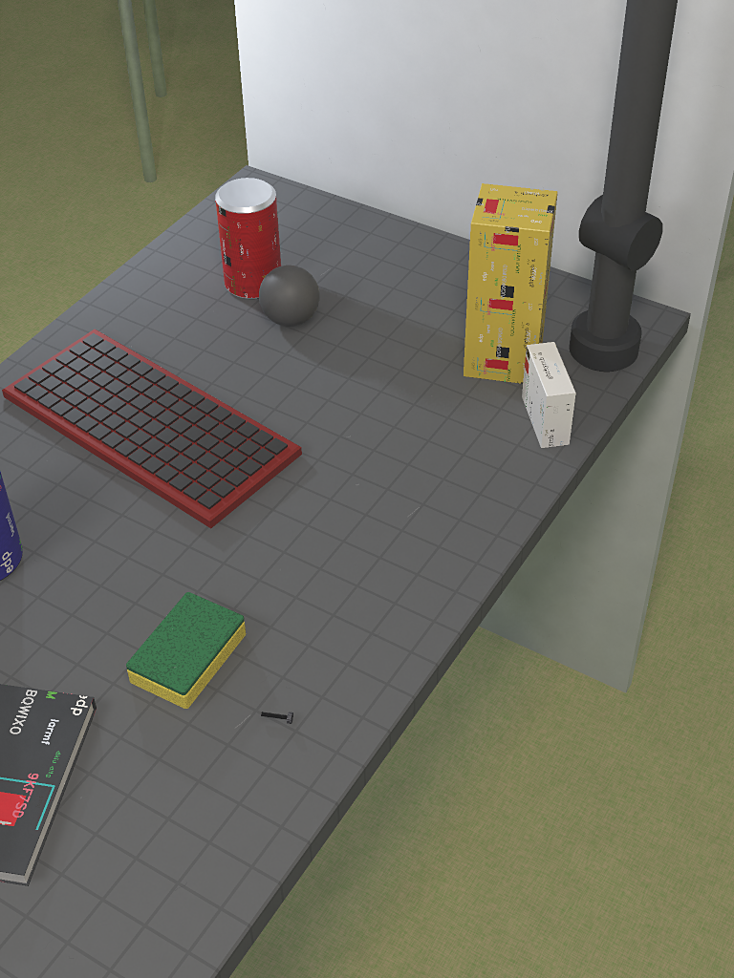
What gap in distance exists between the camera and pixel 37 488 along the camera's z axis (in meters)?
1.317

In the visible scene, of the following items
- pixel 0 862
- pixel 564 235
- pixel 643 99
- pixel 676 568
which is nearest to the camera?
pixel 0 862

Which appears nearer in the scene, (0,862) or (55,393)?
(0,862)

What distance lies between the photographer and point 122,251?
111.67 inches

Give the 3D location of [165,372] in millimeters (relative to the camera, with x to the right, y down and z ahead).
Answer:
(-211, -123, 1417)

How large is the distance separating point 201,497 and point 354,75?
58.4 cm

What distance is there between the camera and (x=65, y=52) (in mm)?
3459

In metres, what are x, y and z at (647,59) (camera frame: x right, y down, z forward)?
(0.247, -0.379, 1.189)

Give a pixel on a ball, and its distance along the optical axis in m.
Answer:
(289, 295), 1.442 m

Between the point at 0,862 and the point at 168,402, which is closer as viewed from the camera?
the point at 0,862

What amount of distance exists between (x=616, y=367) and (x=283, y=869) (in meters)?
0.663

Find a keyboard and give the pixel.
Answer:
(153, 426)

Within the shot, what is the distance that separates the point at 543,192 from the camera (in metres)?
1.326

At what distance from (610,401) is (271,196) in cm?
42.5

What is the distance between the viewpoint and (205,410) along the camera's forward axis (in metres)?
1.370

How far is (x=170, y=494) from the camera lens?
4.234ft

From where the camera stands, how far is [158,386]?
1401 millimetres

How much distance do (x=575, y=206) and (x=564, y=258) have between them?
0.073 metres

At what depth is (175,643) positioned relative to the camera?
1147mm
